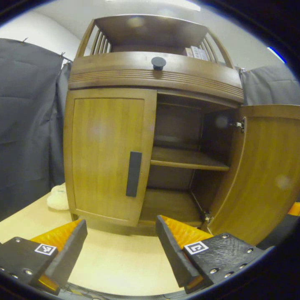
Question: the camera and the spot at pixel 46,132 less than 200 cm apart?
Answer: yes

